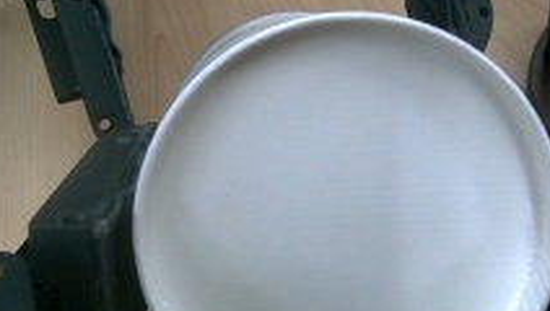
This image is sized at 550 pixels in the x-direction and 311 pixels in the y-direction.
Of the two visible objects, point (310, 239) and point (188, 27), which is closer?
point (310, 239)

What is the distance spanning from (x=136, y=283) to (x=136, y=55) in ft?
0.804

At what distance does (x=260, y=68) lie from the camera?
0.072 m

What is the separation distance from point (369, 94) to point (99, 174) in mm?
40

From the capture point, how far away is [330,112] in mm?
73

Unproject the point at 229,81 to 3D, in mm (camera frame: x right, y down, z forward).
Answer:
(-6, -10, 72)

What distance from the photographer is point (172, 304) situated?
0.245ft

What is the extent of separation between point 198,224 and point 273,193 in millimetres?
11

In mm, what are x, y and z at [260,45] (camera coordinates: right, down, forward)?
(-2, -14, 71)

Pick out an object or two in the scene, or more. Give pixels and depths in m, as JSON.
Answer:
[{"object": "cup", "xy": [346, 213], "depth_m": 0.075}]

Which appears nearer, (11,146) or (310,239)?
(310,239)

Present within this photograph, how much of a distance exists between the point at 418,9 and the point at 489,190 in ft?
0.308

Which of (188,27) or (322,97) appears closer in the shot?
(322,97)

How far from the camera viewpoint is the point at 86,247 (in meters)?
0.068

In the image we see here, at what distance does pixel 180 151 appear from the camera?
0.242 ft

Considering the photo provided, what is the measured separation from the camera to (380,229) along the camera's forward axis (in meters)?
0.075

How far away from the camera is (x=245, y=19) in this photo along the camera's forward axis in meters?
0.303

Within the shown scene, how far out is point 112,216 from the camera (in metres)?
0.072
